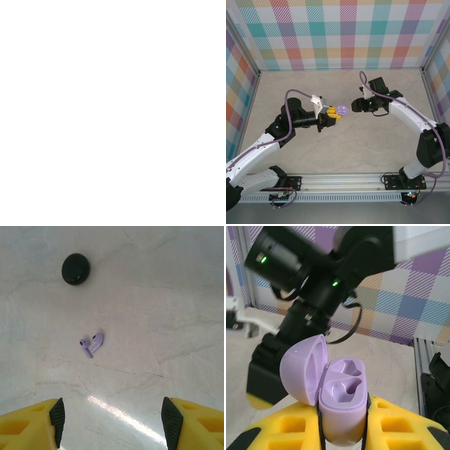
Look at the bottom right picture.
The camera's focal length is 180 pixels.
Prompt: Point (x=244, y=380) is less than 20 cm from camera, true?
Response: No.

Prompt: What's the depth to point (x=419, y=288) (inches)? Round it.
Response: ~25 in.

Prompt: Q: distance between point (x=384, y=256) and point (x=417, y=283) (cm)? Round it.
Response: ~49 cm.

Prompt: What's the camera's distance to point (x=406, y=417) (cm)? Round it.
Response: ~7 cm.

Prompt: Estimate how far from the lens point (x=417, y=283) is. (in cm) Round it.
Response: ~63 cm.

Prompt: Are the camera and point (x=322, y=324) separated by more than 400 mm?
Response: No.

